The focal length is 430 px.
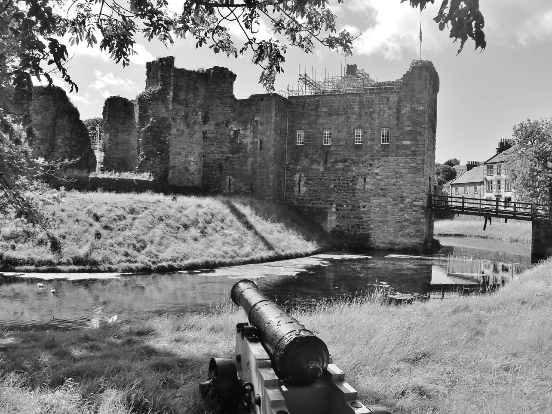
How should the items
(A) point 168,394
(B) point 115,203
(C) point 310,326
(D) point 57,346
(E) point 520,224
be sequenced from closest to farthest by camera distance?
1. (A) point 168,394
2. (D) point 57,346
3. (C) point 310,326
4. (B) point 115,203
5. (E) point 520,224

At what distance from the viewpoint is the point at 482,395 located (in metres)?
4.55

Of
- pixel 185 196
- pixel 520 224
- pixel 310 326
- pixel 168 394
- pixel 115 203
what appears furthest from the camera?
pixel 520 224

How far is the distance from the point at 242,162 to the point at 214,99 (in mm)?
4852

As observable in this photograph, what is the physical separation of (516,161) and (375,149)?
13015 mm

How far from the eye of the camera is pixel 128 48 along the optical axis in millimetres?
5755

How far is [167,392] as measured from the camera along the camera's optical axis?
179 inches

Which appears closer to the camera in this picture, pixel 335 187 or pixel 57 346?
pixel 57 346

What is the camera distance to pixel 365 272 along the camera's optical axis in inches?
684

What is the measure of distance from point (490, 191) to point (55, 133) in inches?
2007

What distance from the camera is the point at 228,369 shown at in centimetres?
435

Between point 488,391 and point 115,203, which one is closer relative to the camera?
point 488,391

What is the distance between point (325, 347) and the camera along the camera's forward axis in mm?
3244

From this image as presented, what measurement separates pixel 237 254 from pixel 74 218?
696 centimetres

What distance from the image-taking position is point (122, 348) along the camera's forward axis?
609 cm

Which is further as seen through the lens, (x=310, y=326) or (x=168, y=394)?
(x=310, y=326)

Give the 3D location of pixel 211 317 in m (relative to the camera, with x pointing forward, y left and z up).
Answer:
(8.31, 1.23, -2.12)

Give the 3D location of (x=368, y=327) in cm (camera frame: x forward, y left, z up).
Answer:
(687, -147, -191)

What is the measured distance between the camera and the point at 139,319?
9.47 m

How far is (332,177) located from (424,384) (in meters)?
23.6

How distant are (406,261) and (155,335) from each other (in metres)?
16.4

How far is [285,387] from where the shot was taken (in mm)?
3199

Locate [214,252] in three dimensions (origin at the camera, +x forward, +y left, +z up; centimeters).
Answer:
(1910, 271, -200)
